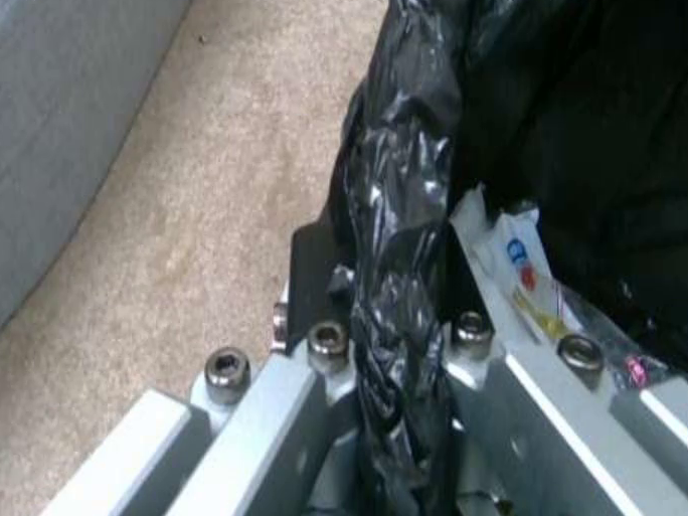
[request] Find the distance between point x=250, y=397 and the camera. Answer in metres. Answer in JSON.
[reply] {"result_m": 0.083}
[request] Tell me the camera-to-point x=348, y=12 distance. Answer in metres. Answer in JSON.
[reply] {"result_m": 0.570}
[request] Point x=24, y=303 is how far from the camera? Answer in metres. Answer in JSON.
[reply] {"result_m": 0.422}
